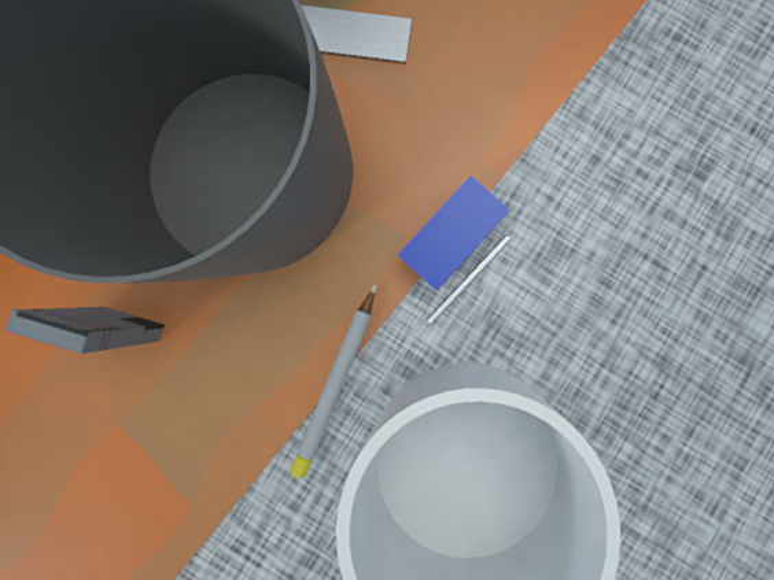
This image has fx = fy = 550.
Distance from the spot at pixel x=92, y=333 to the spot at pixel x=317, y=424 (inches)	4
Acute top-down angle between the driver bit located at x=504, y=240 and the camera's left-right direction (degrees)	46
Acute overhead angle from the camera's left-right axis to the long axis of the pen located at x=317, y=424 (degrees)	68
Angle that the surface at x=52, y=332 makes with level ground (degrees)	1
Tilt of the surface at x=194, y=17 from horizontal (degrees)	86
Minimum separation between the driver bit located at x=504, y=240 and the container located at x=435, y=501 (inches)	1
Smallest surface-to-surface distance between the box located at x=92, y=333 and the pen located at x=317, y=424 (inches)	4
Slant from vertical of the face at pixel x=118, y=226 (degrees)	5
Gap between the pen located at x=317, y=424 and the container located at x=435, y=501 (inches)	1
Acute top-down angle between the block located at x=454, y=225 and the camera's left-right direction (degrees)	47
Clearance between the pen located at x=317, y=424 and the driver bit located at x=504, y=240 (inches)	1
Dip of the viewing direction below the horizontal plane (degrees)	84
